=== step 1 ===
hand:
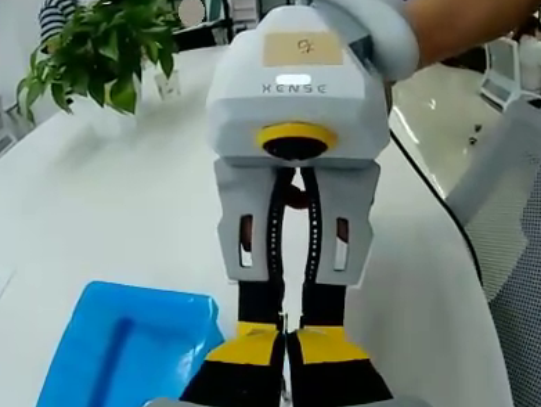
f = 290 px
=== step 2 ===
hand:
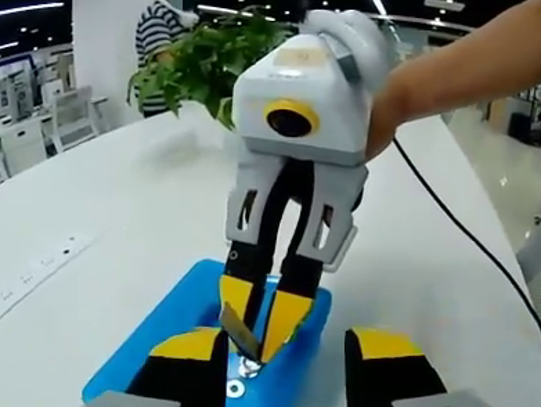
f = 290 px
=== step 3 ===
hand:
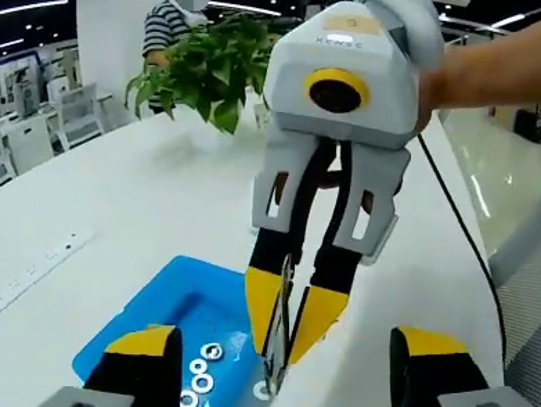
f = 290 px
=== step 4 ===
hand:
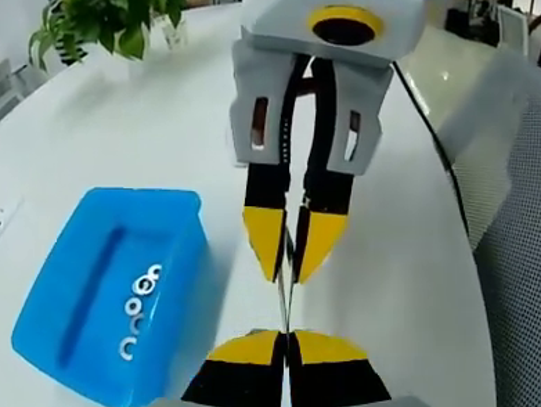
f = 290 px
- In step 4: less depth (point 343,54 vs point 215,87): point 343,54
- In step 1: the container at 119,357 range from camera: 205 mm
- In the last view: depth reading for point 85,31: 415 mm
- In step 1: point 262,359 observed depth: 85 mm
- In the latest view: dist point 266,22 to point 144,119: 398 mm
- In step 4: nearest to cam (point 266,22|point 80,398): point 266,22
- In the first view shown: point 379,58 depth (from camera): 95 mm
